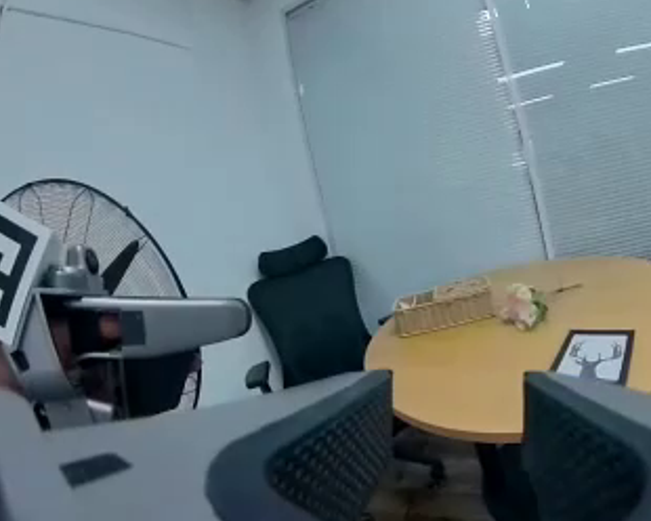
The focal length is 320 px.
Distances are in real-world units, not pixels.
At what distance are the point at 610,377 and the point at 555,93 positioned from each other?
1.105 meters

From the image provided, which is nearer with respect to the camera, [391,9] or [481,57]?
[481,57]

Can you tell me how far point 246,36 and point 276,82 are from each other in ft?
1.304

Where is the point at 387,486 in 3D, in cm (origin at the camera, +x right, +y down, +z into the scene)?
(18.0, 94.6, 122.1)

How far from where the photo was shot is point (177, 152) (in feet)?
4.504

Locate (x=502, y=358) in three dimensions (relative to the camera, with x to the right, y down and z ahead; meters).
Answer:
(0.371, 0.232, 0.621)

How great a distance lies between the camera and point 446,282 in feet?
4.609

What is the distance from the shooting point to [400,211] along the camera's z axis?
144.0 cm

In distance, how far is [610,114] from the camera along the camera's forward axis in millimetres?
790

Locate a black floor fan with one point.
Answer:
(129, 244)

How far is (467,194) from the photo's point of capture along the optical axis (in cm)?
123.4

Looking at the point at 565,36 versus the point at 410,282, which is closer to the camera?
the point at 565,36

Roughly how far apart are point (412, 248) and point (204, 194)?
3.168 feet

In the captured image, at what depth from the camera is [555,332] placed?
0.606 m

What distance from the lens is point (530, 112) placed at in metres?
0.983

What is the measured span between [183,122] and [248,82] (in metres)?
0.516

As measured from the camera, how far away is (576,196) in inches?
37.94

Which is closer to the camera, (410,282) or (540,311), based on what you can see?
(540,311)
